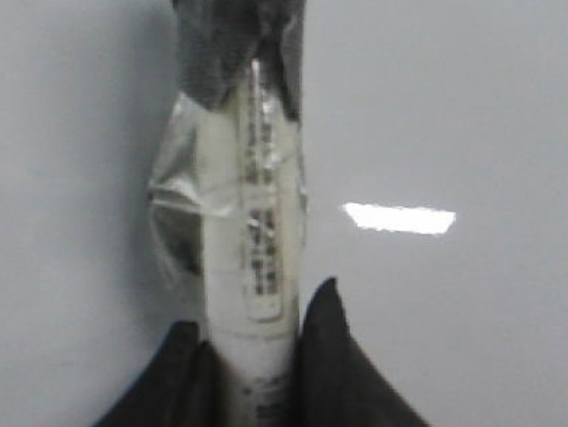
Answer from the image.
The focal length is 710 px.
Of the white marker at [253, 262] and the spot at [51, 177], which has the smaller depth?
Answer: Checking the white marker at [253, 262] against the spot at [51, 177], the one with less depth is the white marker at [253, 262].
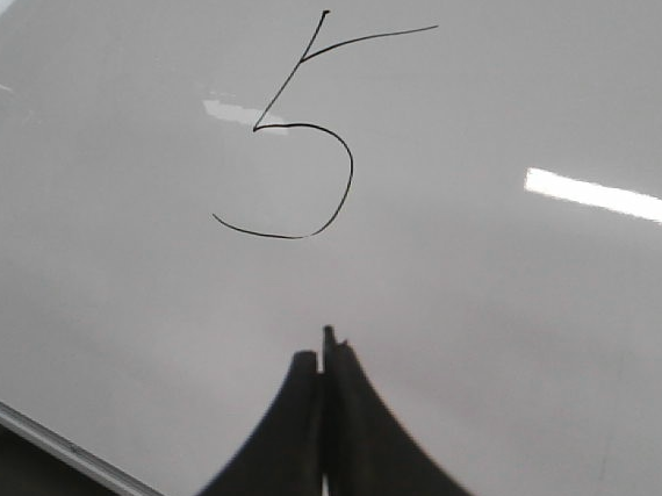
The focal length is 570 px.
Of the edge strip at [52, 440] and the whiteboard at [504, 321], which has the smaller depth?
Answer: Checking the edge strip at [52, 440] against the whiteboard at [504, 321], the one with less depth is the whiteboard.
